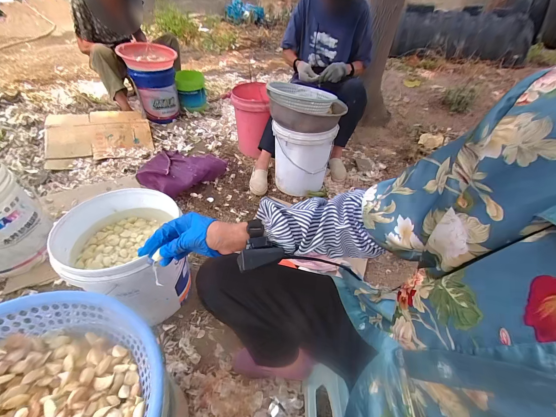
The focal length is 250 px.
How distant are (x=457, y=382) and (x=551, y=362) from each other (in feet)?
0.235

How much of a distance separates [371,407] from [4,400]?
0.530 m

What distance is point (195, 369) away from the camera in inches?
28.10

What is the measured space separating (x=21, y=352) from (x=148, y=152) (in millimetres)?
1336

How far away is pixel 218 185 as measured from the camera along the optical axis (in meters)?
1.392

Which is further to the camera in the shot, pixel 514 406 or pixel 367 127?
pixel 367 127

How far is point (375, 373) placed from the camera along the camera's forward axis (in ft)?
1.050

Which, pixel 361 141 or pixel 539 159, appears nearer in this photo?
pixel 539 159

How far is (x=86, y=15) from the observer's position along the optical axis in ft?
5.463

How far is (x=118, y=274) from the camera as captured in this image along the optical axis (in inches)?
22.44

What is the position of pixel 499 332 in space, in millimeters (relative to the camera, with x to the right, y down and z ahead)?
(153, 85, 170)

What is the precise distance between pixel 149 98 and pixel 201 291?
174.7cm

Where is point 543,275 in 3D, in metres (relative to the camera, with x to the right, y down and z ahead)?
(0.170, 0.043, 0.158)

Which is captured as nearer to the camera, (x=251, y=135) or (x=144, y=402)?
(x=144, y=402)

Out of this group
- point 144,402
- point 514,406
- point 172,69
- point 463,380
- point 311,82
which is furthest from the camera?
point 172,69

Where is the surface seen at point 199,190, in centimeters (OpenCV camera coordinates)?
(-42.9, -10.1, 134.7)

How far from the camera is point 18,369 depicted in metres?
0.393

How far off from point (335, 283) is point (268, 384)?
427 millimetres

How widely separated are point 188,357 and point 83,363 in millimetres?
355

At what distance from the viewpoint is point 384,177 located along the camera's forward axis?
5.026 feet

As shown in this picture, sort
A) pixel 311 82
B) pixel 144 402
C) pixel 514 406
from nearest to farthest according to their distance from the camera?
pixel 514 406 → pixel 144 402 → pixel 311 82

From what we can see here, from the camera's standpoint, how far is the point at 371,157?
1.717m

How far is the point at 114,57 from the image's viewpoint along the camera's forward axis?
5.430ft
